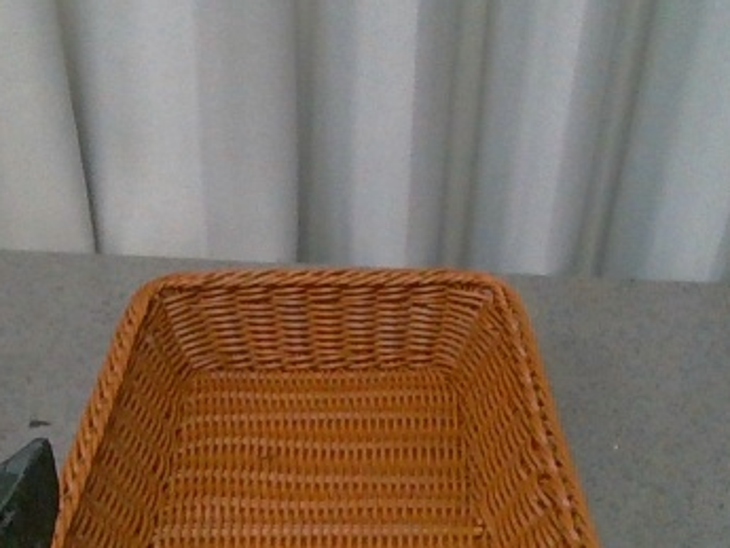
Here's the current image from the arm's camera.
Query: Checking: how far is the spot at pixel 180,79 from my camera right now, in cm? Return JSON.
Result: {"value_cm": 61.3}
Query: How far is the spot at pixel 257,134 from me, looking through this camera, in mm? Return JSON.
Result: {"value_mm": 632}
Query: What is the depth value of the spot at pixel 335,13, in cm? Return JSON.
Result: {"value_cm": 60.8}
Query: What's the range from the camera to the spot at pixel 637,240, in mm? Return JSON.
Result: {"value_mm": 718}
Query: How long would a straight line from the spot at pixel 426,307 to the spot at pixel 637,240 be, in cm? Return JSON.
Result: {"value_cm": 25.6}
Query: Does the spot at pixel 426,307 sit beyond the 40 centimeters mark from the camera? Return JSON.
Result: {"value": true}
